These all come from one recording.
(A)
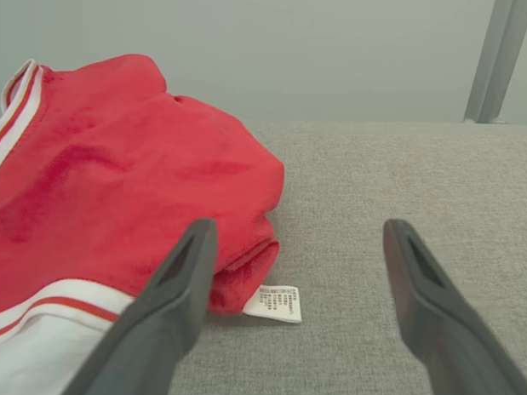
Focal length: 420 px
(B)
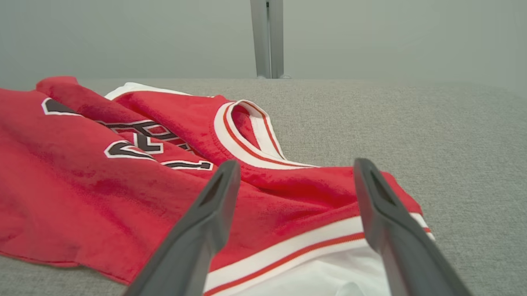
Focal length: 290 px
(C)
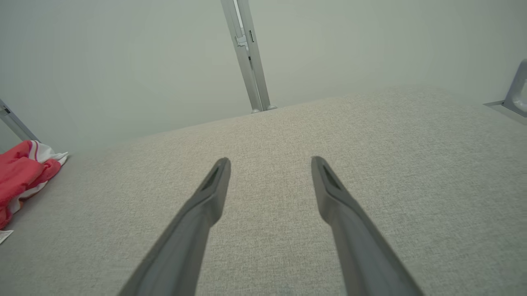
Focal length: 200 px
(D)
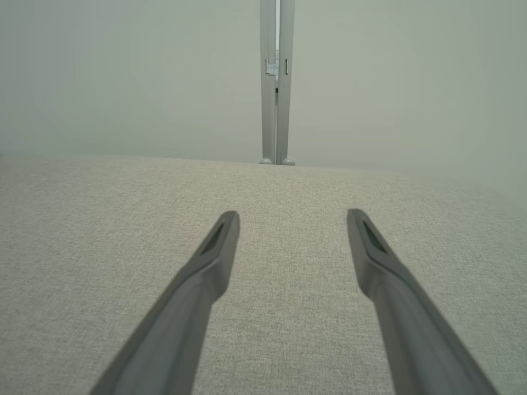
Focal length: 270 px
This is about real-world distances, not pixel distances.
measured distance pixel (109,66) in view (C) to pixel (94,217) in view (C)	64 cm
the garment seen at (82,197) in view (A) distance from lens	22 cm
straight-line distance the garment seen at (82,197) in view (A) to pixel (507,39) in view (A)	75 cm
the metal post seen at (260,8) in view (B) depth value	67 cm
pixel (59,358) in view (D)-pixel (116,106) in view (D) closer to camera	Pixel (59,358) in view (D)
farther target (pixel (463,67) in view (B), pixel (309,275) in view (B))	Pixel (463,67) in view (B)
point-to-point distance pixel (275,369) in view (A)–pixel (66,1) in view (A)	70 cm
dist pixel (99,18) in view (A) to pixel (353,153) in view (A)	53 cm
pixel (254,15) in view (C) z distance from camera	62 cm
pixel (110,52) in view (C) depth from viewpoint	67 cm
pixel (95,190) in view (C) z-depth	33 cm
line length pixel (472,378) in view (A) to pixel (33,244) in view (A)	22 cm
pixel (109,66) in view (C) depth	69 cm
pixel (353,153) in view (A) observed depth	37 cm
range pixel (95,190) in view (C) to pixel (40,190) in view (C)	17 cm
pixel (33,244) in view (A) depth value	22 cm
